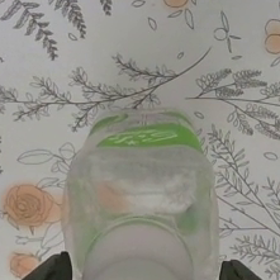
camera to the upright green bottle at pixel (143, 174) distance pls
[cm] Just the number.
16.3

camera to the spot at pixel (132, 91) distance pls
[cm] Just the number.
27.9

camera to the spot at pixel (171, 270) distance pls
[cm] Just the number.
13.7

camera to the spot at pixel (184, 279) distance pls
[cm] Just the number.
13.7

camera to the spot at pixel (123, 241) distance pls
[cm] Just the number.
14.1

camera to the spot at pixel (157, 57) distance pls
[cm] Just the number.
27.5

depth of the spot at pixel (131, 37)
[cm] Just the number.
27.3

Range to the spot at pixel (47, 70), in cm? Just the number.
27.8

